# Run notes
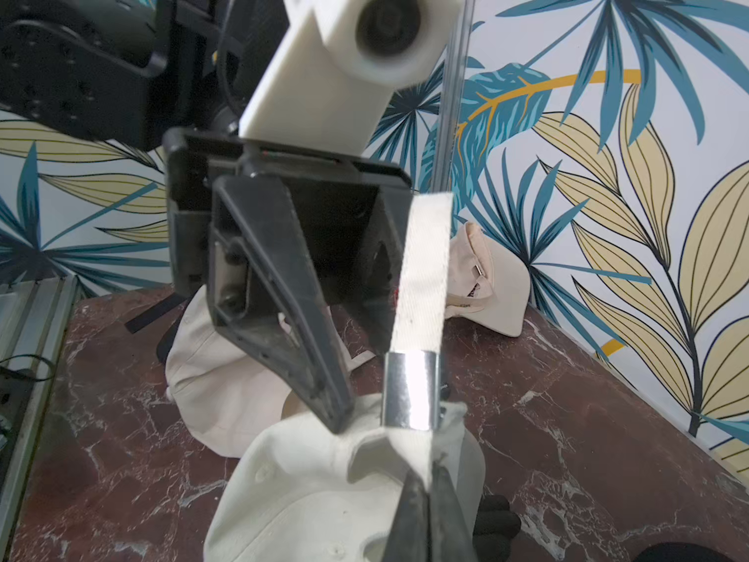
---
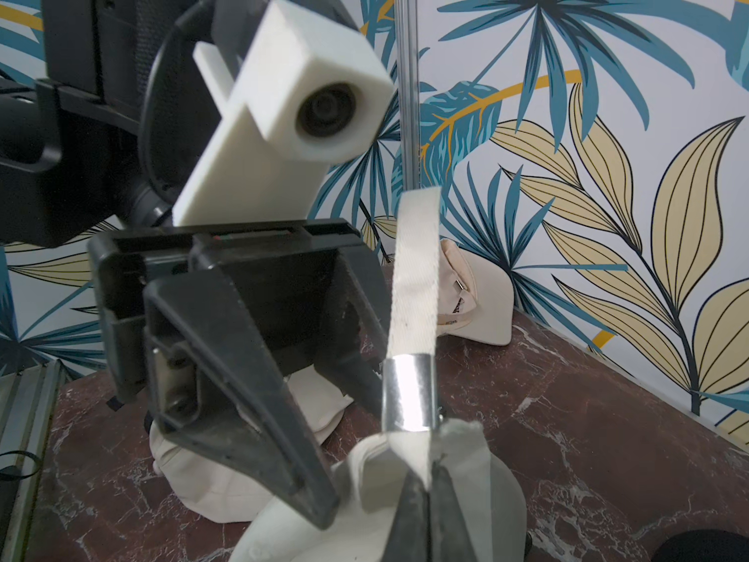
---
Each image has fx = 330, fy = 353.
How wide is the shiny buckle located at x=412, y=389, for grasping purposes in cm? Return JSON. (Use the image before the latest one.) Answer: {"result_cm": 1.6}
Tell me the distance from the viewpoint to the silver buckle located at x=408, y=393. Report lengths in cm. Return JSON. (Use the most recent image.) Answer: {"result_cm": 9.3}
